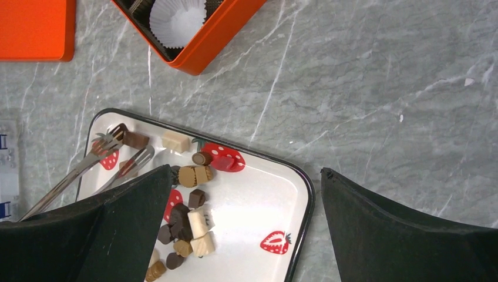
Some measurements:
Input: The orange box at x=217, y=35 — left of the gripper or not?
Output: Yes.
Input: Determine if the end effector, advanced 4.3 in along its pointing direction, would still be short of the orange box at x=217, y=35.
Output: Yes.
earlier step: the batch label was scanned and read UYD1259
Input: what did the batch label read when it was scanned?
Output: it read UYD1259
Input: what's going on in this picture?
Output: a gripper is above a grey marbled surface with a white strawberry-patterned tray holding small brown and cream pieces and metal tongs, plus some orange items near the top.
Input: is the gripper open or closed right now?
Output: it's open.
